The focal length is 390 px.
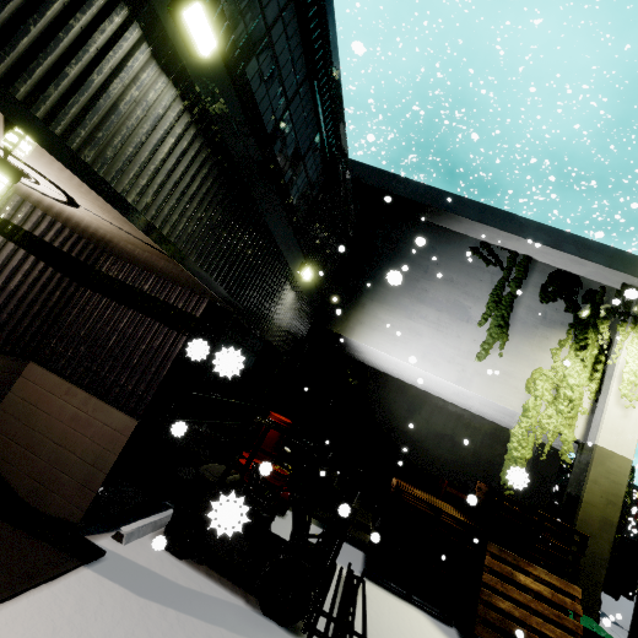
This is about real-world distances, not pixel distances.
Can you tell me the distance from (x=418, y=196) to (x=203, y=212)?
9.62 m

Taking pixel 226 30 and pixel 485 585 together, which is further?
pixel 485 585

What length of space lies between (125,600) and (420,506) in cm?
667

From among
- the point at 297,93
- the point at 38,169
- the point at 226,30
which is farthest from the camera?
the point at 297,93

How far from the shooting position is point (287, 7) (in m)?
4.89

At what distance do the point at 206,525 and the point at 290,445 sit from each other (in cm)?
676

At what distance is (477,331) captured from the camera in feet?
40.4

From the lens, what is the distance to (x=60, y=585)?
14.6ft

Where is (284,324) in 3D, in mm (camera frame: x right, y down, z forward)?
(-820, 103, 9601)

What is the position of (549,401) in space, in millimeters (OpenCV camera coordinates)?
(6855, 2430, 11466)

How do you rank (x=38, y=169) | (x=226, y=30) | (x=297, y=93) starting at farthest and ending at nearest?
1. (x=297, y=93)
2. (x=226, y=30)
3. (x=38, y=169)

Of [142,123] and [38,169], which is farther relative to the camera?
[142,123]

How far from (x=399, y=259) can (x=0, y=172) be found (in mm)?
11450

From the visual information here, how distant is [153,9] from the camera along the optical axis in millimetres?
3165

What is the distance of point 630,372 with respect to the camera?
35.3 feet

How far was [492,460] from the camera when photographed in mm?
14929

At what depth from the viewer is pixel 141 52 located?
3.24 meters

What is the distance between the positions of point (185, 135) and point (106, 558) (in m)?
5.19

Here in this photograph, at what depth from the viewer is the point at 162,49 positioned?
340 centimetres

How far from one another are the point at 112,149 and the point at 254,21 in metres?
2.52

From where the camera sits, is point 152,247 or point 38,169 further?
point 152,247

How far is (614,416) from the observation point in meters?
10.7

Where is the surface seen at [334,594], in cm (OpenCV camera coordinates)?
(28, 462, 692)
